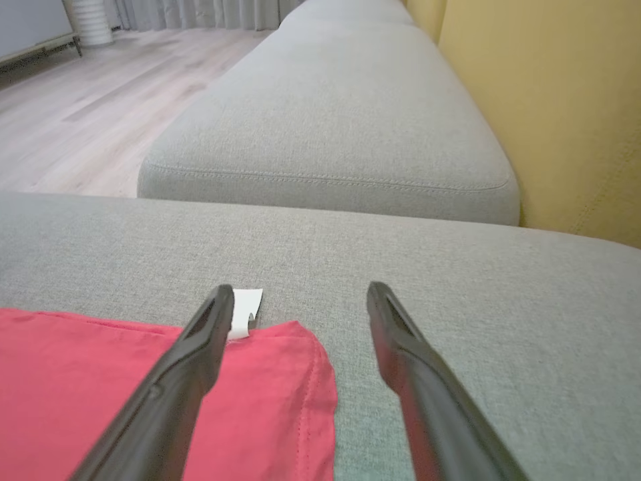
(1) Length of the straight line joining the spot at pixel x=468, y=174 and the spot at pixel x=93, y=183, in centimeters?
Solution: Roughly 110.3 cm.
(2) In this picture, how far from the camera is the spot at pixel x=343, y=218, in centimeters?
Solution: Roughly 32.2 cm.
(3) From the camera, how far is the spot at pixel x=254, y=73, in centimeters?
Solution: Roughly 67.4 cm.
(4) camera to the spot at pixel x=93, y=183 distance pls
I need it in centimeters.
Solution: Roughly 102.7 cm.
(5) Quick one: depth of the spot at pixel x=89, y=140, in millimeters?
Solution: Roughly 1264 mm.
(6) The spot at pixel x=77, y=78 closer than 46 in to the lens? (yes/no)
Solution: No.
